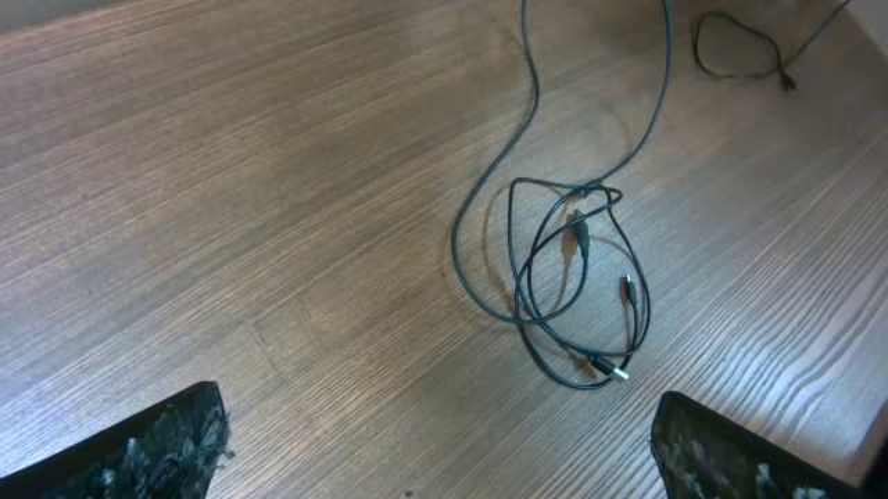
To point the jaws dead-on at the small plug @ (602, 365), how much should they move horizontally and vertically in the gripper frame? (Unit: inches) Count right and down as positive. [5.4, 7.4]
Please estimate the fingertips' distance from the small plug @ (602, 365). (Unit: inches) 13.1
